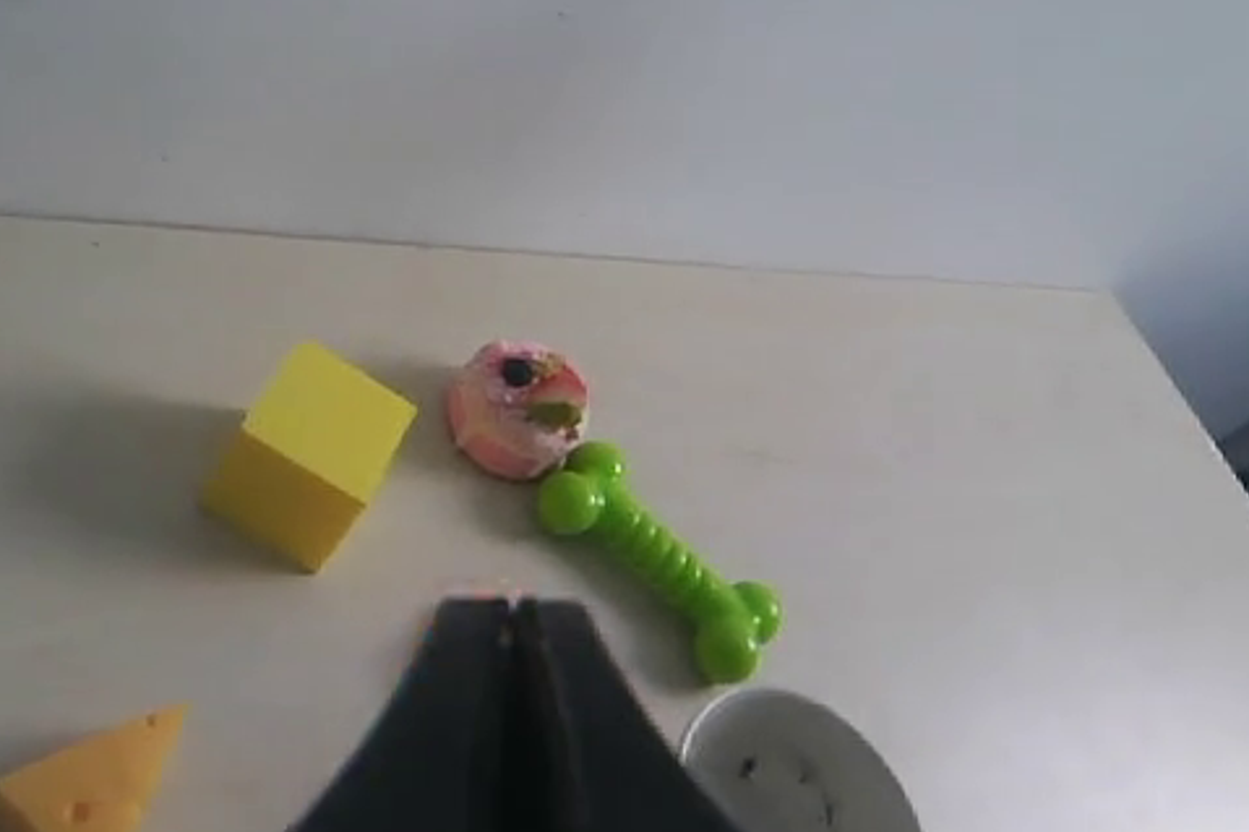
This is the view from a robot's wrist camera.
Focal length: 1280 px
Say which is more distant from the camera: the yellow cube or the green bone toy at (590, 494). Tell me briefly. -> The green bone toy is further away.
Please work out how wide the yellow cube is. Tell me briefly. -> The yellow cube: about 6.0 centimeters.
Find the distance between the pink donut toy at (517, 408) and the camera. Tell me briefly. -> Maybe 61.3 centimeters.
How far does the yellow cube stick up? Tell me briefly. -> It stands 6.1 centimeters high.
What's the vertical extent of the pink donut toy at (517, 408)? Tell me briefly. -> It's 5.2 centimeters tall.
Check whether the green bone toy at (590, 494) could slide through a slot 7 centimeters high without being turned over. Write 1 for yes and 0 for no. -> 1
